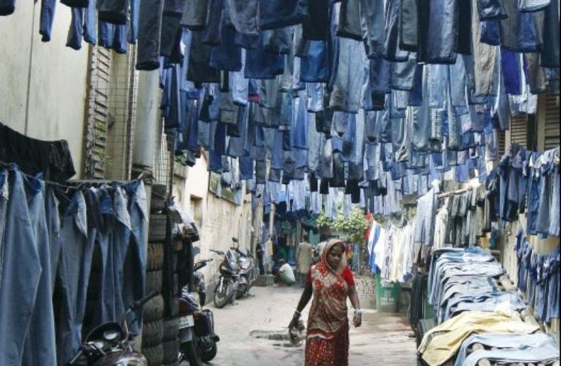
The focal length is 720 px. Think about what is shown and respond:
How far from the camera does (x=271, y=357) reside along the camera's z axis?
1062 cm

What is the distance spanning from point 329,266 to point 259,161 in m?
4.14

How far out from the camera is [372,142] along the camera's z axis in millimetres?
9031

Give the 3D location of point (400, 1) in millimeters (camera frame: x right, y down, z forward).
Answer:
(830, -1256, 4941)

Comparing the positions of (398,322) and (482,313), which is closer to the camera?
(482,313)

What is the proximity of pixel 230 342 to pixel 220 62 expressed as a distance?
744cm

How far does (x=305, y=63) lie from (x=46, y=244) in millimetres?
2455

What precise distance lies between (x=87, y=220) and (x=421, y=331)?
5.77 meters

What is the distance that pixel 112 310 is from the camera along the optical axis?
6.11 metres

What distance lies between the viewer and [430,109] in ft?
27.7

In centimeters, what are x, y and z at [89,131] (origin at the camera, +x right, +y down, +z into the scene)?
(-226, -62, 851)

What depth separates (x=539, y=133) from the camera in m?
8.06

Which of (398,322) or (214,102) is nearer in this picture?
(214,102)

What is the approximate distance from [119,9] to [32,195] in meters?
1.44

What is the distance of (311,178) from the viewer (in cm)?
1254

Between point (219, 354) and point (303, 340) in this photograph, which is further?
point (303, 340)

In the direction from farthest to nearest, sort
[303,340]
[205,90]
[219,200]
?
[219,200] > [303,340] > [205,90]

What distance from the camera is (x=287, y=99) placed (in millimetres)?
8203

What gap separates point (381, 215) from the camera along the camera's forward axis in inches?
723

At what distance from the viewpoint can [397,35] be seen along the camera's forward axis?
512cm

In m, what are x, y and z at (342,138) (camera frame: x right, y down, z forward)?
(0.77, -0.55, 8.88)

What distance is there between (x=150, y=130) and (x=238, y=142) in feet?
7.48

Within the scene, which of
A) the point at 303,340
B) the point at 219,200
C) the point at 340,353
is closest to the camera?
the point at 340,353
